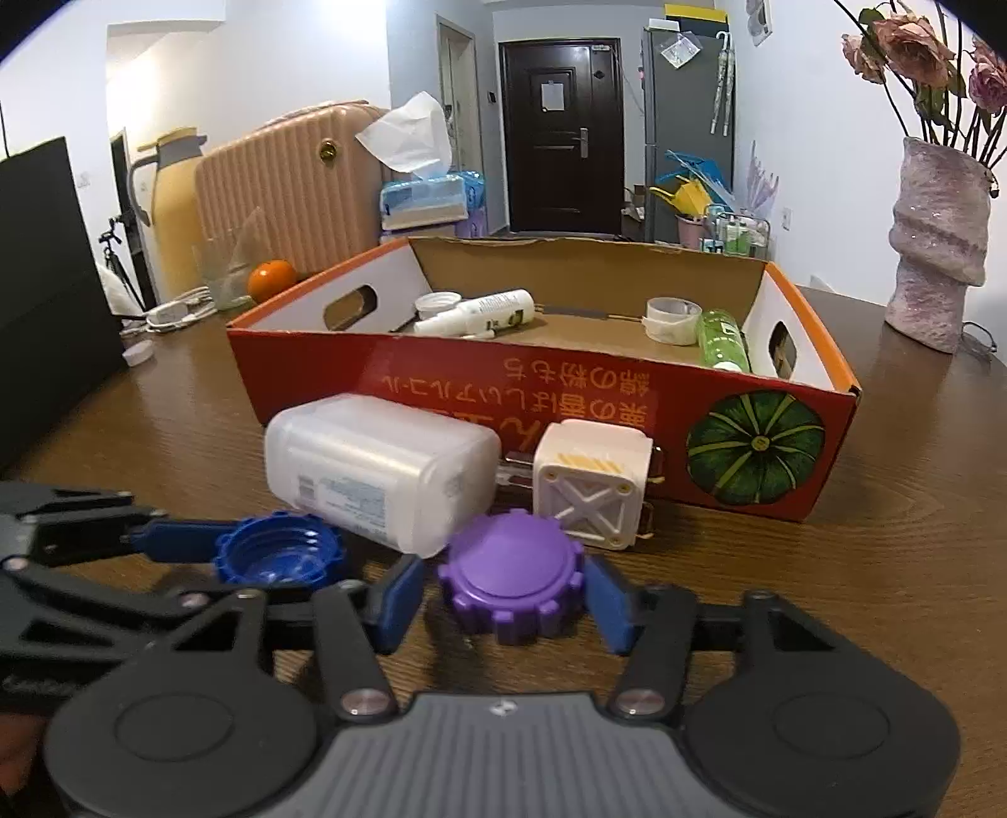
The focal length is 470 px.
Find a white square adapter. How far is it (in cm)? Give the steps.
Location: (592, 491)
Edges: (532, 473), (645, 493)
Size in the image = sqrt((645 - 532)**2 + (493 - 473)**2) = 115 px
Real size ~ 4.2 cm
Depth = focal length * real size / size in the image = 470 * 4.2 / 115 = 17.2 cm
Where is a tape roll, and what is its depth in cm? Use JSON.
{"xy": [671, 318], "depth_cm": 32.4}
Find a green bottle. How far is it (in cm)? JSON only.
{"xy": [721, 340], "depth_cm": 27.1}
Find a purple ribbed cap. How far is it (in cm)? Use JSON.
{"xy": [511, 576], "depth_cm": 14.2}
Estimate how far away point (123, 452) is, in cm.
26.9
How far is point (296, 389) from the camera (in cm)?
24.1
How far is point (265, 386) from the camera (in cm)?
25.1
